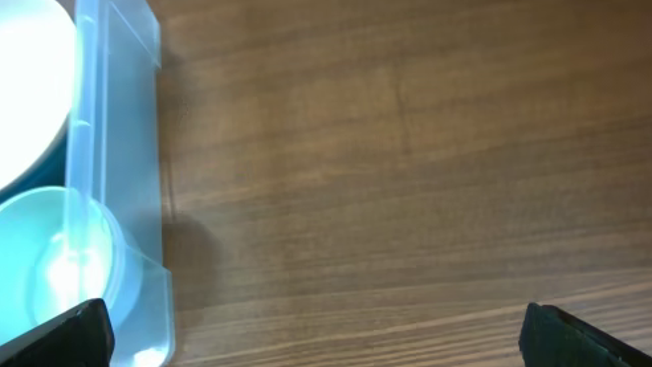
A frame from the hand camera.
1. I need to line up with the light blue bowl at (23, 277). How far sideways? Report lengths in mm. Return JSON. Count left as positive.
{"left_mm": 226}
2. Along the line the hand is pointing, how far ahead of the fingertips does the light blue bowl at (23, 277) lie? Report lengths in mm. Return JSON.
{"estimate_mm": 178}
